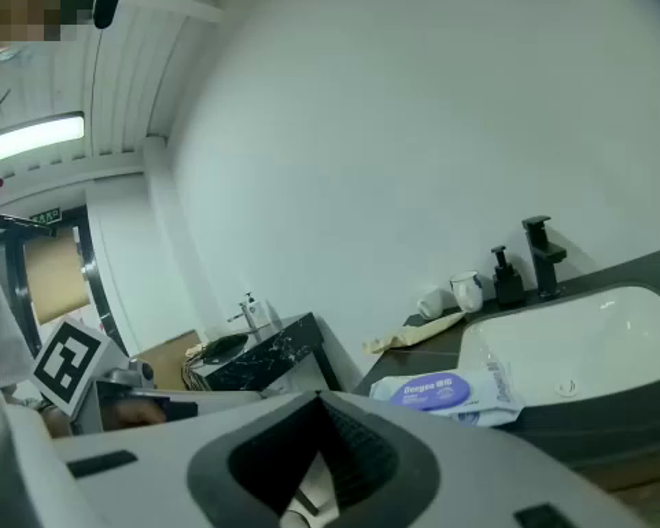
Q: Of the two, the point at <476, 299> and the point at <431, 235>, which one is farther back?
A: point at <431, 235>
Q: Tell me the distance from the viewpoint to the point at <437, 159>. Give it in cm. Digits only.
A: 51.4
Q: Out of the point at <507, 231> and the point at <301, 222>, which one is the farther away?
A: point at <301, 222>
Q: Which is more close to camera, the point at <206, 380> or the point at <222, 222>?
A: point at <206, 380>
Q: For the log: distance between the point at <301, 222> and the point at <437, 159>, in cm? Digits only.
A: 53.8
